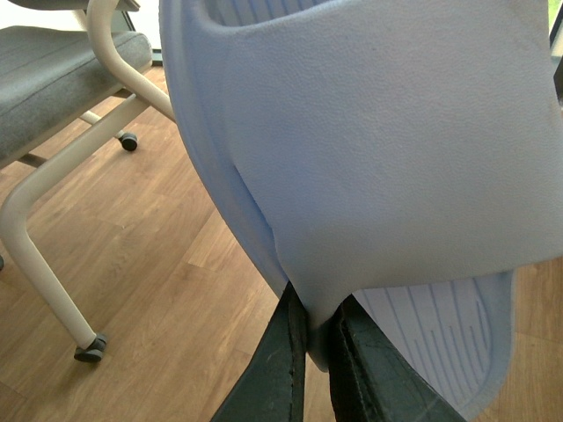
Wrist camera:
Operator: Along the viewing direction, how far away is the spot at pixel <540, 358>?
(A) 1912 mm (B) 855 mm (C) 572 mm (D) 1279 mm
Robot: C
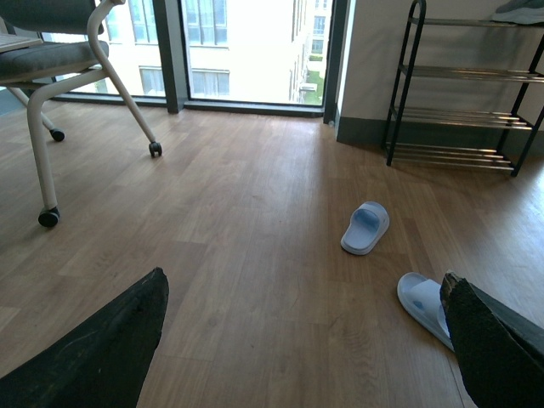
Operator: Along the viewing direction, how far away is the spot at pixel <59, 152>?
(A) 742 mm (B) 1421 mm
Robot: B
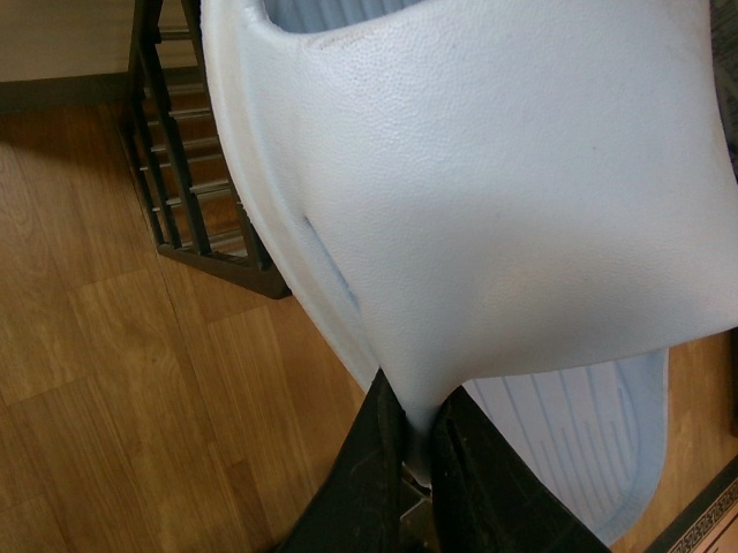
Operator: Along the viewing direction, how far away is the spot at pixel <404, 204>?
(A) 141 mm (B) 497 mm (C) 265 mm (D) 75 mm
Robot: D
